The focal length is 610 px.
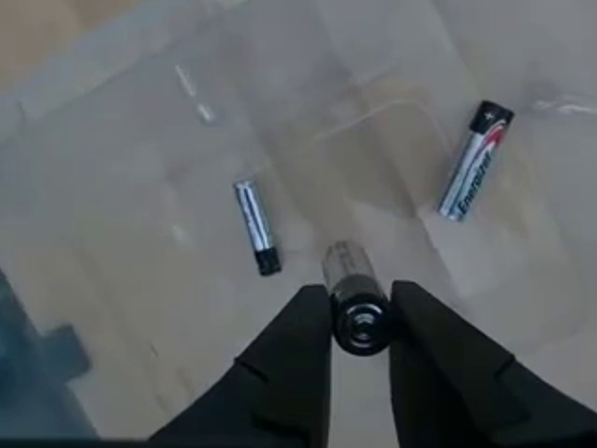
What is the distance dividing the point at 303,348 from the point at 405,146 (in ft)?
0.627

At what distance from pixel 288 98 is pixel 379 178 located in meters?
0.052

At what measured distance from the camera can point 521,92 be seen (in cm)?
24.5

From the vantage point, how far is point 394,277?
26.8 cm

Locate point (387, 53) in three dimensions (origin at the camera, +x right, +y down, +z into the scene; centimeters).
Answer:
(3.7, -7.1, 25.0)

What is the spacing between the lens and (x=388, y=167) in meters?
0.259

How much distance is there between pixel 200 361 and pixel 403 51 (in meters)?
0.169

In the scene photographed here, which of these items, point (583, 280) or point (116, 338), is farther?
point (116, 338)

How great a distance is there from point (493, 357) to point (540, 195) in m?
0.195

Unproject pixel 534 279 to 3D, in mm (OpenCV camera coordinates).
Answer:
(100, 23, 259)

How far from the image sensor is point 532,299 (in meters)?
0.261

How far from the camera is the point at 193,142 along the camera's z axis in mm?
270

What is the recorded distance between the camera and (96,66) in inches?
4.76

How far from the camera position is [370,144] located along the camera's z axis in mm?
258

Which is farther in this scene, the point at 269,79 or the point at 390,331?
the point at 269,79

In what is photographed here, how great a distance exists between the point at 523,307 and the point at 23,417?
9.91 inches

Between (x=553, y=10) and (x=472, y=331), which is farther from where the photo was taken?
(x=553, y=10)

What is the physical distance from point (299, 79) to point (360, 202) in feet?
0.194

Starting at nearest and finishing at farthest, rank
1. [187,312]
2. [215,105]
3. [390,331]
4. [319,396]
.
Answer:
1. [319,396]
2. [390,331]
3. [215,105]
4. [187,312]

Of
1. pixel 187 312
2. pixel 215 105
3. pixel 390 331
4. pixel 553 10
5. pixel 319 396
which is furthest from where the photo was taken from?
pixel 187 312

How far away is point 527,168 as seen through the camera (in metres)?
0.251

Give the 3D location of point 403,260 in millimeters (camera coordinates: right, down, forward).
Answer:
(46, 16, 266)

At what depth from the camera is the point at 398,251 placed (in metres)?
0.266
